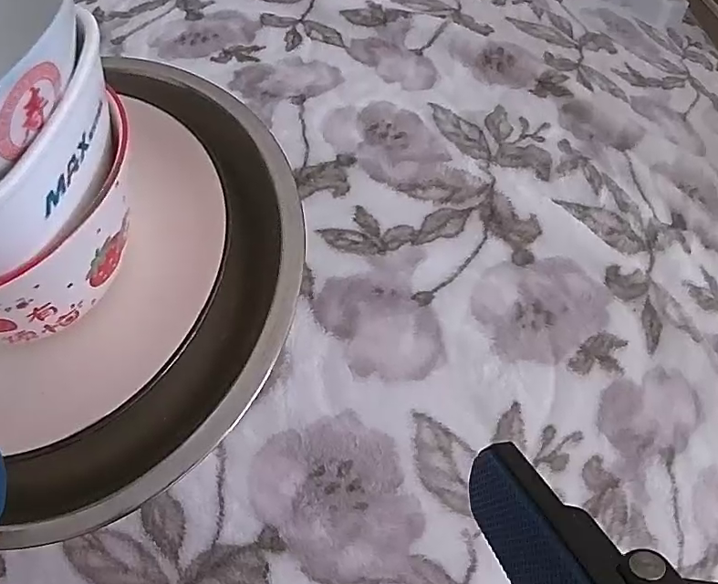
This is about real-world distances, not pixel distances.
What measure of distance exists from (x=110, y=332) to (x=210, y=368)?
40mm

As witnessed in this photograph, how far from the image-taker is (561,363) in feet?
0.843

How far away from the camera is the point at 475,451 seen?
23.3cm

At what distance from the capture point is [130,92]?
239 mm

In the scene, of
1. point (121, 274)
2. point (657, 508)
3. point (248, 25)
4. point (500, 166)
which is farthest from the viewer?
point (248, 25)

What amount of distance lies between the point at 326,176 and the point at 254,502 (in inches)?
6.75

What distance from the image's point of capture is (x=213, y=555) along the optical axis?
0.199 meters

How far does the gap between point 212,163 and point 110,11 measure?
0.263m

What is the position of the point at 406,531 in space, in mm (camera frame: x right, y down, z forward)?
(23, 95, 213)

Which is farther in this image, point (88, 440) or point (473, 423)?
point (473, 423)

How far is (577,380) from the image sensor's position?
25.3cm

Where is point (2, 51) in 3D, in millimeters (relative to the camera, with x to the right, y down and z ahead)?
(-117, -84, 150)

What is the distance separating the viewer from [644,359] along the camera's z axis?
262 millimetres

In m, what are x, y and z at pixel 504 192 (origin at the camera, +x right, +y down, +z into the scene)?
(0.083, -0.054, 0.303)

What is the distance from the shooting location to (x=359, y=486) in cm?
22.0

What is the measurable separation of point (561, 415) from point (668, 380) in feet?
0.228

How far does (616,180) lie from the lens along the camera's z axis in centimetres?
32.1

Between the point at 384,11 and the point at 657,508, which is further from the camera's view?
the point at 384,11

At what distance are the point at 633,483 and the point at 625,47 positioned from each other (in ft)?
1.141

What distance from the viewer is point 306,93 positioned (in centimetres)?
33.3

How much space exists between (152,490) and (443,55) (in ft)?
1.077

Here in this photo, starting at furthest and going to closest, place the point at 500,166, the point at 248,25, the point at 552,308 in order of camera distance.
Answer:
the point at 248,25 → the point at 500,166 → the point at 552,308

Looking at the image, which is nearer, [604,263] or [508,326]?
[508,326]
